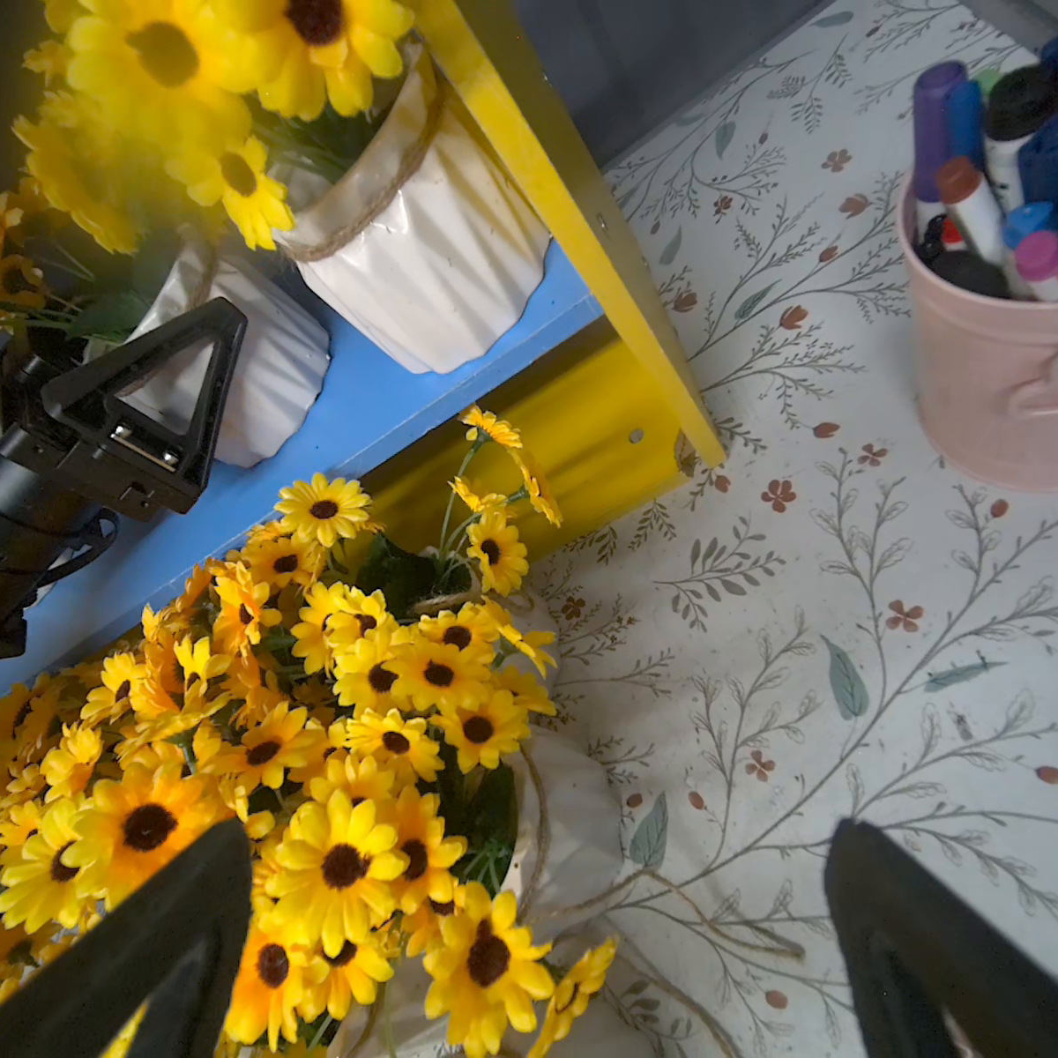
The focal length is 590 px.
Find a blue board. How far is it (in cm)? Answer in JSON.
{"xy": [383, 406], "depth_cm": 28.0}
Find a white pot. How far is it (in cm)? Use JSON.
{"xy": [277, 372], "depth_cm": 29.9}
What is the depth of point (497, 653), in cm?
24.2
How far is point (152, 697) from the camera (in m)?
0.249
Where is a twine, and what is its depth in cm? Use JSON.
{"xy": [306, 255], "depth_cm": 21.4}
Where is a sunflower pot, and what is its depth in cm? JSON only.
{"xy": [418, 244], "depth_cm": 21.0}
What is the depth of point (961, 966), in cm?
6.5
